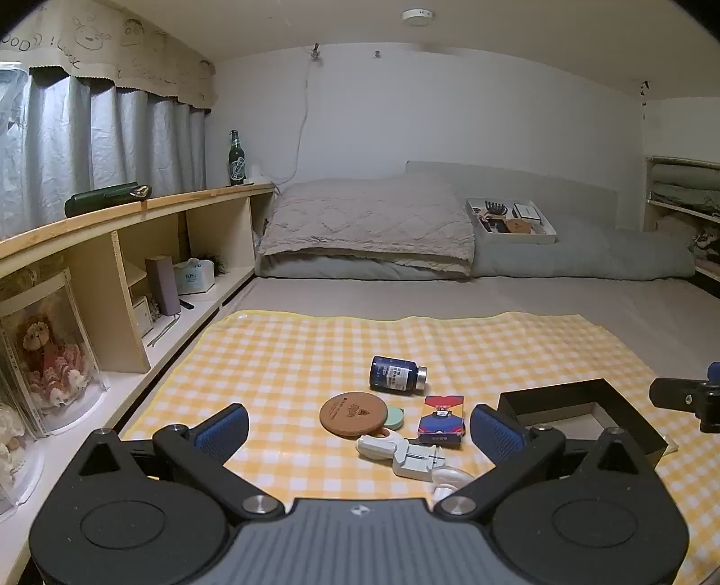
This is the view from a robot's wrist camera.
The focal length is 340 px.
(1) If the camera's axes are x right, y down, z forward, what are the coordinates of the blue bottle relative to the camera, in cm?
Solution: 4.9, 7.6, 53.7
